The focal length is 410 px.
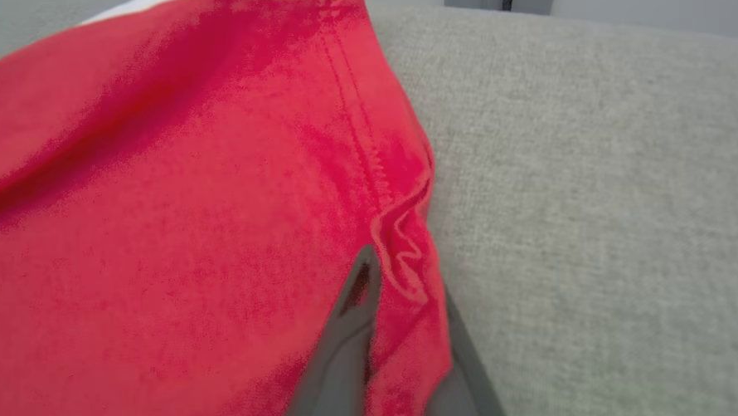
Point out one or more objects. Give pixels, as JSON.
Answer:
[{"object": "red cloth", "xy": [400, 338]}]

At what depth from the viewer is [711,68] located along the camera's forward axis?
0.450 feet

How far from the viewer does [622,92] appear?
0.435ft

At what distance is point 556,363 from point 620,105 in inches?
3.56

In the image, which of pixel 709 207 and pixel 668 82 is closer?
pixel 709 207

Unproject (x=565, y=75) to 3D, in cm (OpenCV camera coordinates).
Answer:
(7.0, -4.7, 14.1)

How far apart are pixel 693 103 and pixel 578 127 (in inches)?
1.70

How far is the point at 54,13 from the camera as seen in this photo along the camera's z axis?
0.213 metres

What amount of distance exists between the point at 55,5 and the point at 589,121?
0.854ft

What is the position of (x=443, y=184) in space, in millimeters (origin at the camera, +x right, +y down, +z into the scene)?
(21, -7, 115)

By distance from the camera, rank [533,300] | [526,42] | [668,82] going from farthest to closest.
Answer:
1. [526,42]
2. [668,82]
3. [533,300]

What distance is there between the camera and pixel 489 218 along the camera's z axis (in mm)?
108

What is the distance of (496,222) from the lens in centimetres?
10.7

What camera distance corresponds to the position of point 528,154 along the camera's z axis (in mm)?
120

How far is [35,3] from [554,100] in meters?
0.265

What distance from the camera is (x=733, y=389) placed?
0.078 meters

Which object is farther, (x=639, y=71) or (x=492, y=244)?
(x=639, y=71)

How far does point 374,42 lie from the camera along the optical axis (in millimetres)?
163
